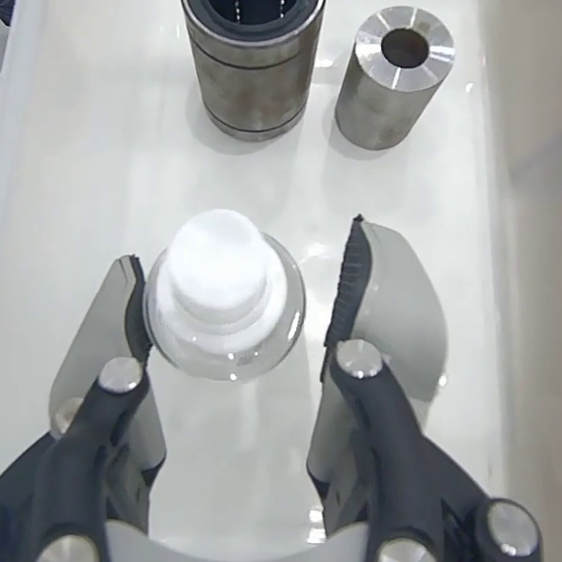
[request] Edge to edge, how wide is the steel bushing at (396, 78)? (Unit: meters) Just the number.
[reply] 0.036
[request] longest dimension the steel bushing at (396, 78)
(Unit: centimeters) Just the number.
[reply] 6.1
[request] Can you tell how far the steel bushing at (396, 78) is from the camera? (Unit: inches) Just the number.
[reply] 6.7
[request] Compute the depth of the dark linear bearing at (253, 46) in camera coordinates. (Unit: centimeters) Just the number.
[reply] 15.2
